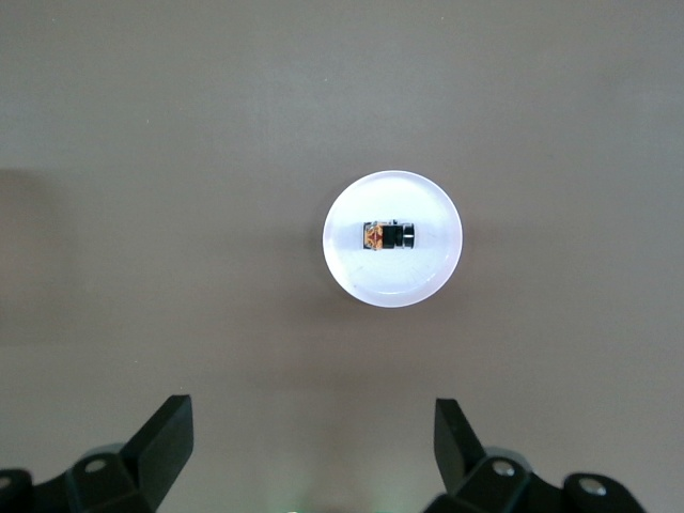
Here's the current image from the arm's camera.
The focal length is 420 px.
How far off is the spot at pixel 579,437 from whoever took this picture?
Answer:
Approximately 627 mm
i need the depth for the spot at pixel 622,168
Answer:
Approximately 539 mm
How far does the camera sit from the spot at pixel 126,16?
Answer:
Approximately 517 mm
Say the depth of the spot at pixel 435,254.
Answer:
Approximately 572 mm
